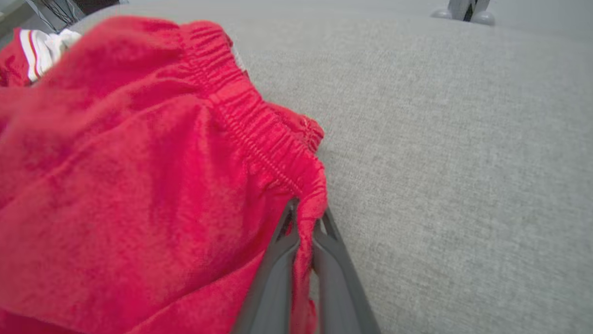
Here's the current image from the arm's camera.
Between the surface at (x=444, y=154) and the surface at (x=383, y=20), which is nearer the lens?
Answer: Looking at the surface at (x=383, y=20) and the surface at (x=444, y=154), the camera sits closer to the surface at (x=444, y=154).
I want to know how far the surface at (x=219, y=185) is from the camera.
Answer: The camera is separated from the surface at (x=219, y=185) by 4.4 inches.
Depth of the surface at (x=503, y=325) from the viewer?
Answer: The scene depth at the surface at (x=503, y=325) is 3.7 inches.
Estimate the camera's range to the surface at (x=207, y=110).
Answer: From where the picture was taken, the surface at (x=207, y=110) is about 4.8 inches away.
Estimate depth: the surface at (x=299, y=154).
Answer: The camera sees the surface at (x=299, y=154) at a depth of 4.5 inches.
What distance separates the surface at (x=443, y=311) from the camera?
Answer: From the viewpoint of this photo, the surface at (x=443, y=311) is 4.0 inches away.
Not the pixel distance, the real one: how far is the surface at (x=219, y=185) from the surface at (x=443, y=311)?
Answer: The vector from the surface at (x=219, y=185) to the surface at (x=443, y=311) has a length of 4.4 inches.
